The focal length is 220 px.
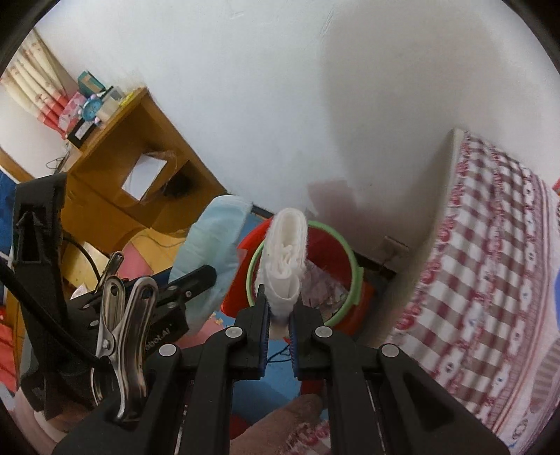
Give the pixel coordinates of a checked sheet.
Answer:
(489,263)

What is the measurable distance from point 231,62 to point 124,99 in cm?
58.0

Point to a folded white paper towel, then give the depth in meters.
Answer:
[285, 252], 0.099 meters

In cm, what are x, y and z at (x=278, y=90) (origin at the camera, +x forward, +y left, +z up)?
(30.4, 0.4, 24.0)

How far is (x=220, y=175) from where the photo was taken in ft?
2.912

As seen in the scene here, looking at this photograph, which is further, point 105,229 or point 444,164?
point 105,229

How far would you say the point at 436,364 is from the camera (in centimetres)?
10.1

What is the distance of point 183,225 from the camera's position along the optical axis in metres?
1.096

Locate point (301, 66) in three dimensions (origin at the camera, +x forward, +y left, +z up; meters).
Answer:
(0.236, -0.029, 0.237)

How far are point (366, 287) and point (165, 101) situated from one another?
82.3 centimetres

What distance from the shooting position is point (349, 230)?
0.646 m

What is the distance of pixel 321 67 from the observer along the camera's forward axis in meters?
0.223

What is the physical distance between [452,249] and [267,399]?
0.940 m

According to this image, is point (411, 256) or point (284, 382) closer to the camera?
point (411, 256)

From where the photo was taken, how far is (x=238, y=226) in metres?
0.162

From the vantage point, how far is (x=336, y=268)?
1.932 ft

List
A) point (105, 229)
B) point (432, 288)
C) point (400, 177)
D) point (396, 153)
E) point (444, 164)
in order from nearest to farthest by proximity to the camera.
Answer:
1. point (432, 288)
2. point (444, 164)
3. point (396, 153)
4. point (400, 177)
5. point (105, 229)

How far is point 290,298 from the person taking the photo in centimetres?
9.6

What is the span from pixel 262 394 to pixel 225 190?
0.982 meters
